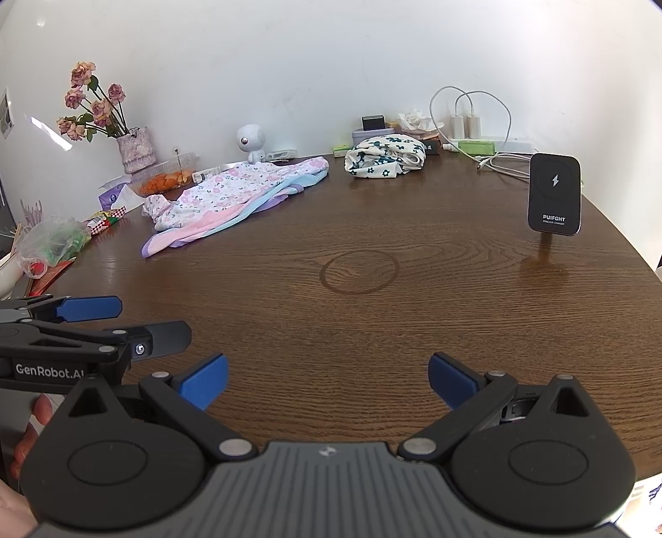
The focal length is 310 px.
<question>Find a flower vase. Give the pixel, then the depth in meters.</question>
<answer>(136, 151), 0.900 m</answer>
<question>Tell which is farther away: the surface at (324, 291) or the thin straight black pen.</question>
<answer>I can't see the thin straight black pen here.</answer>
